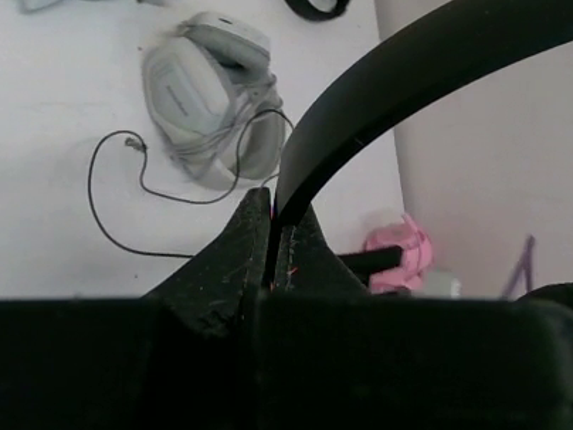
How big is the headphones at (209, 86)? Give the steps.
Actual span ≈ 19.6 cm
Endpoints: (195, 15), (231, 188)
Span in the image = √((231 − 195)² + (188 − 15)²) = 177 px
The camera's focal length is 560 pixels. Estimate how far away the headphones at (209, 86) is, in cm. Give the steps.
Distance from the camera = focal length × actual span / span in the image = 560 × 19.6 / 177 = 62.0 cm
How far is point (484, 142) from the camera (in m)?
0.938
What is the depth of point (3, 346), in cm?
3.3
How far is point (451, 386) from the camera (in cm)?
3.2
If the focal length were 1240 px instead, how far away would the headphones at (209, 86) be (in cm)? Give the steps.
Distance from the camera = focal length × actual span / span in the image = 1240 × 19.6 / 177 = 137.3 cm
